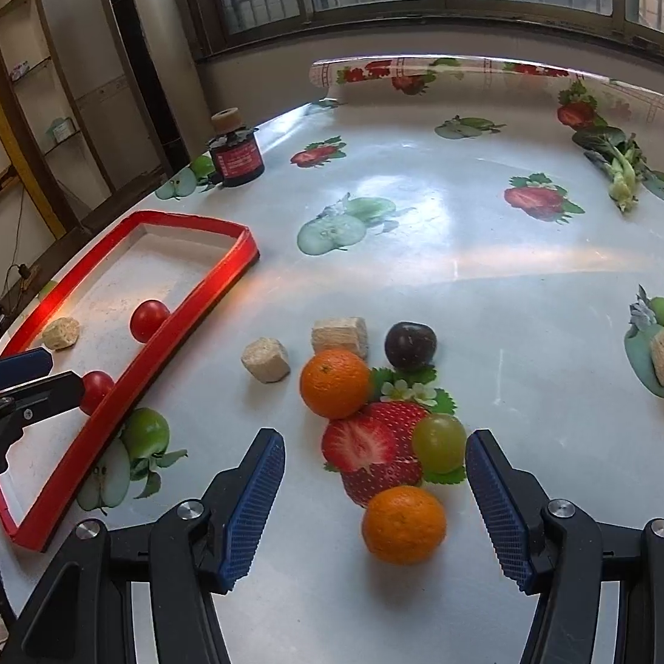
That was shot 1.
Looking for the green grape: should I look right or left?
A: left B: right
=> B: right
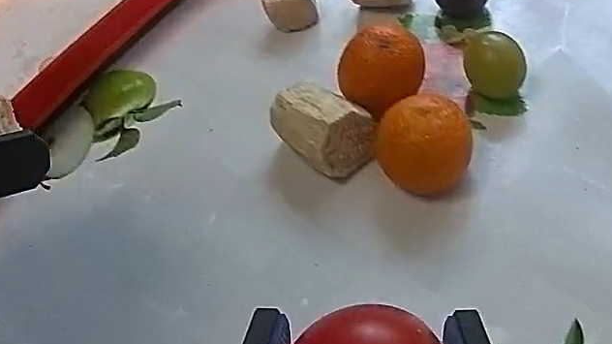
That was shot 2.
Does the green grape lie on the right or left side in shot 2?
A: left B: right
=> B: right
